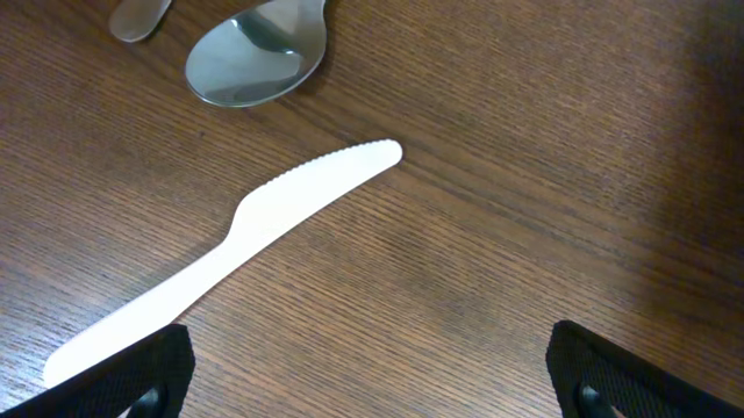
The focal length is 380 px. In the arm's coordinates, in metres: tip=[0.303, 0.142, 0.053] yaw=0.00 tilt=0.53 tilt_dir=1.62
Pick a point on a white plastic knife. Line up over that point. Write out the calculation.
White plastic knife: pixel (233, 251)
Spot straight below the gripper: (375, 300)
Gap right in the image ~ -0.061 m
Gap up in the image ~ 0.020 m
Image right, in the arm's axes = (cos(yaw), sin(yaw)) = (cos(0.00), sin(0.00)) = (1.000, 0.000)
Image up, in the arm's axes = (-sin(yaw), cos(yaw)) = (0.000, 1.000)
Move = gap right * image right + gap up * image up = -0.061 * (1.000, 0.000) + 0.020 * (0.000, 1.000) = (-0.061, 0.020) m
Target = tip + move = (0.303, 0.142) + (-0.061, 0.020) = (0.242, 0.162) m
Length of the move = sqrt((-0.061)**2 + 0.020**2) = 0.064 m
Lined up already (within 0.02 m)? 0.064 >= 0.02, so no
